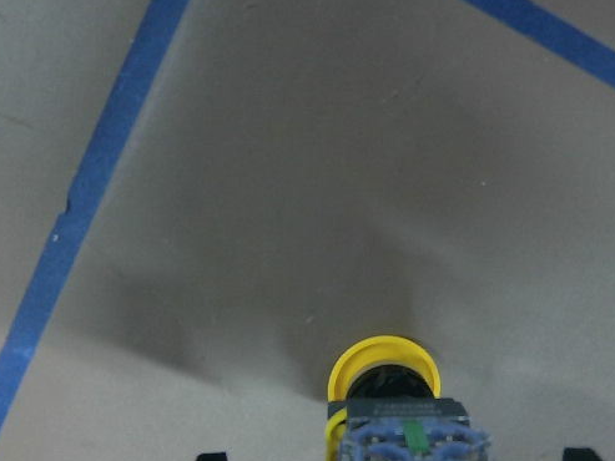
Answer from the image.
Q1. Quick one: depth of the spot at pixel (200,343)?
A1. 7.8 inches

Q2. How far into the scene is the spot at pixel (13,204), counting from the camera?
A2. 7.5 inches

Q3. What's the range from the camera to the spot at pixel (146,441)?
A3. 8.0 inches

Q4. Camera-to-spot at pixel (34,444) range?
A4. 8.0 inches

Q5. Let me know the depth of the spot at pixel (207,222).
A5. 7.5 inches

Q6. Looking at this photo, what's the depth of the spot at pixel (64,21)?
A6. 7.2 inches

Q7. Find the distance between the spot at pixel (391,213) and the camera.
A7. 7.5 inches

